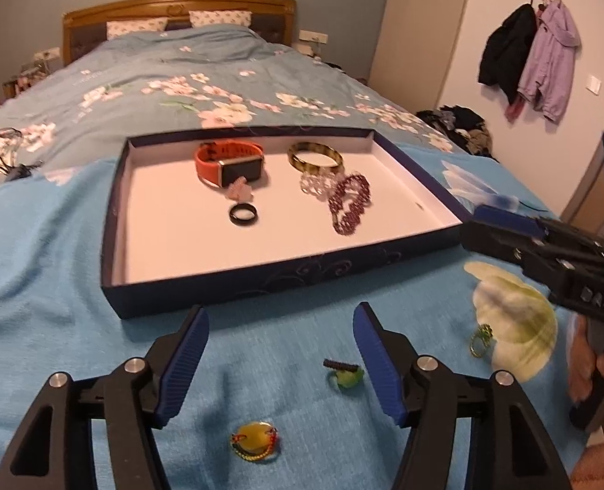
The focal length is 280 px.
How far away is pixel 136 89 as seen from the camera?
1.677ft

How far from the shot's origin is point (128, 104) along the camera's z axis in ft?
1.45

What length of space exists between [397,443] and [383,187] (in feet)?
0.81

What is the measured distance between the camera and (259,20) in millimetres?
1567

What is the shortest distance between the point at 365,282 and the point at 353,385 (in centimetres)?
7.7

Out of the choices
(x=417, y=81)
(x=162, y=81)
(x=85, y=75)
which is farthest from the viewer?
(x=417, y=81)

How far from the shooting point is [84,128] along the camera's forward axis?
38.4 cm

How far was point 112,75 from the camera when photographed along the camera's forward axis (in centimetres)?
63.4

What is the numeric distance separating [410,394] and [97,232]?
220mm

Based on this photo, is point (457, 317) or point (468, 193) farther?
point (468, 193)

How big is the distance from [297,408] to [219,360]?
0.05 m

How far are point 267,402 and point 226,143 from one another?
0.24 metres

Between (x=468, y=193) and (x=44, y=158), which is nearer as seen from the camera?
(x=468, y=193)

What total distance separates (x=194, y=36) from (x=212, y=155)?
5.573ft

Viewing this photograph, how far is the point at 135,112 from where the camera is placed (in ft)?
1.38

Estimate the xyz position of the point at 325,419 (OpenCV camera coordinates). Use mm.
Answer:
(13, 89, 124)

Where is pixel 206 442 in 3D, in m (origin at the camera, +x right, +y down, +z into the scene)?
(-0.042, 0.094, 0.104)

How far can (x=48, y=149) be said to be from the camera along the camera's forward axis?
388 mm

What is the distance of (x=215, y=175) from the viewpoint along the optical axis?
228mm

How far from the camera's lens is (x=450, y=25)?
4.372 ft

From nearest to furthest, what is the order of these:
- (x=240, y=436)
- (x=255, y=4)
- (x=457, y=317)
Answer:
(x=240, y=436) → (x=457, y=317) → (x=255, y=4)

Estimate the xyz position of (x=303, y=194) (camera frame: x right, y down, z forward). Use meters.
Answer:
(0.001, -0.046, 0.255)

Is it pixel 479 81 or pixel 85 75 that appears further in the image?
pixel 479 81
